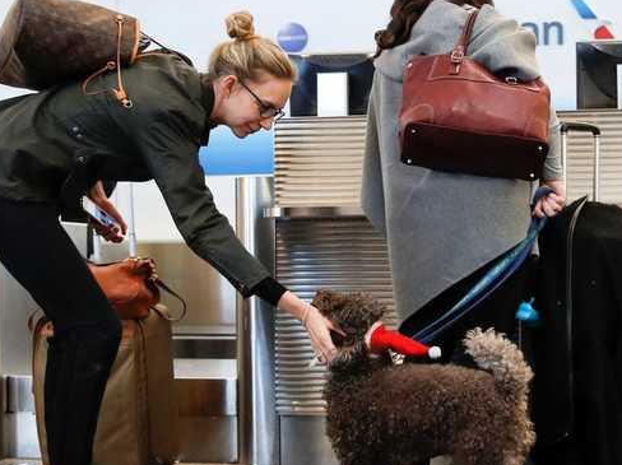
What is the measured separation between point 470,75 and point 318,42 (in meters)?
4.24

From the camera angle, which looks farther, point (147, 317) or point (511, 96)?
point (147, 317)

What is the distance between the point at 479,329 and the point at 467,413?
0.21 meters

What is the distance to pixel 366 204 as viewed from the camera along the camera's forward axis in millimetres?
2516

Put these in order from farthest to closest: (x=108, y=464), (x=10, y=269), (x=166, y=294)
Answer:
(x=166, y=294), (x=108, y=464), (x=10, y=269)

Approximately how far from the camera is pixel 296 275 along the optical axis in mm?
3356

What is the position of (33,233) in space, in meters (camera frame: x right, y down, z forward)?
(-0.68, 0.00, 2.32)

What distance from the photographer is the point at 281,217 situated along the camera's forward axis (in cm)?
323

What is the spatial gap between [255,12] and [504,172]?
4.42m

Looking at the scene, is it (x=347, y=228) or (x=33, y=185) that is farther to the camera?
(x=347, y=228)

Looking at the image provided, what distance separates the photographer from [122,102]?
2.18m

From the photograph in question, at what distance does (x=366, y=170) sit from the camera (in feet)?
8.21

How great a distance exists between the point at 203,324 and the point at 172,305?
233 millimetres

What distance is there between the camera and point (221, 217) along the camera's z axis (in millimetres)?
2146

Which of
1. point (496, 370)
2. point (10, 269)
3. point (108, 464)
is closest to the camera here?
point (496, 370)

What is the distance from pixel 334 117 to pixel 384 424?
1.50 metres

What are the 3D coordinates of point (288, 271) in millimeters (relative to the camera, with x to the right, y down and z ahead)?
(-79, 140, 3358)

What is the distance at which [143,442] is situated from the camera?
10.5 feet

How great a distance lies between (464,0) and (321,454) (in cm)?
174

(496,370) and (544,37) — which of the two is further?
(544,37)

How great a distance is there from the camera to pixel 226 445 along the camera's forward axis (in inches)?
142

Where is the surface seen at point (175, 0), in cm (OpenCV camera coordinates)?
(-91, -156, 641)

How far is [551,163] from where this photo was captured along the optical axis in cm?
232
